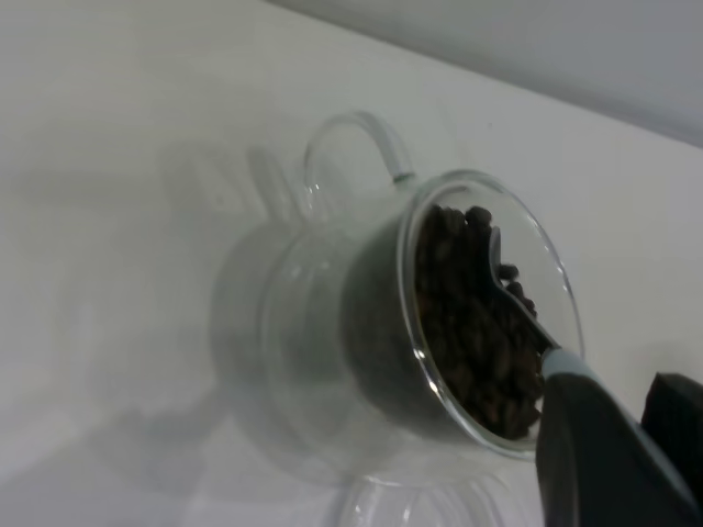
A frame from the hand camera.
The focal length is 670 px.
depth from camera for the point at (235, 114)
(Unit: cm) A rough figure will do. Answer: About 28cm from the camera.
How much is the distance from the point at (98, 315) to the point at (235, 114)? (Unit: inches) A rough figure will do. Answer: I'd say 4in.
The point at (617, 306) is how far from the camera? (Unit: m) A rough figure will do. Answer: Close to 0.44m.
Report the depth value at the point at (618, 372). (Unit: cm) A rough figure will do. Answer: It's 42cm away.
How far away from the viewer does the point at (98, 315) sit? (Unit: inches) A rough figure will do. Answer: 8in.
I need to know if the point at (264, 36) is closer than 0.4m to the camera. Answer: Yes.
